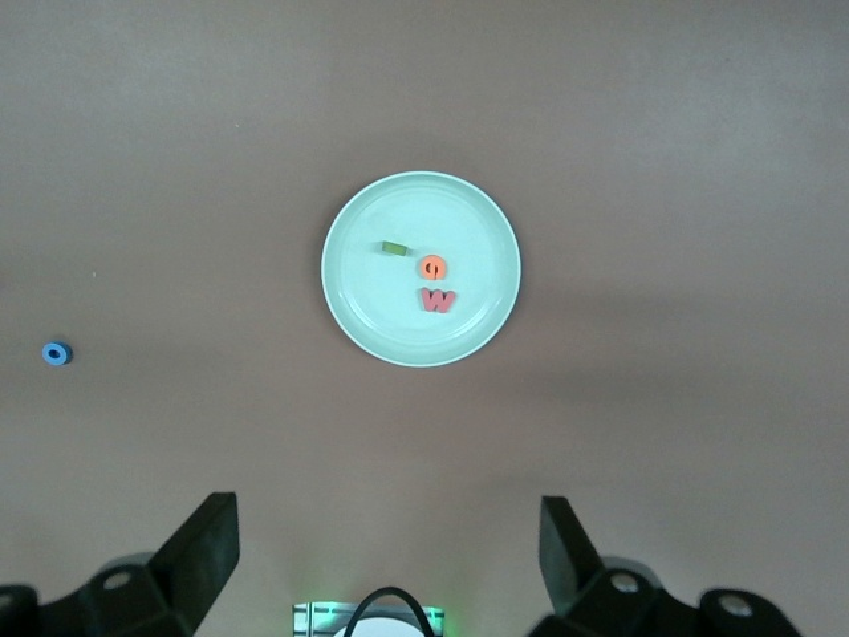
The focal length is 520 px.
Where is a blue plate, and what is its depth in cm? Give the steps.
Position in the image: (431, 212)
Edges: (351, 338), (490, 199)
Apparent size = sqrt((490 - 351)**2 + (338 - 199)**2) = 197 px
Physical size ~ 19.8 cm
Distance = focal length * physical size / apparent size = 520 * 19.8 / 197 = 52.3 cm
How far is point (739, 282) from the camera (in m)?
0.56
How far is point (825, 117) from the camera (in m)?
0.51
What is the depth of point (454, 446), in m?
0.60
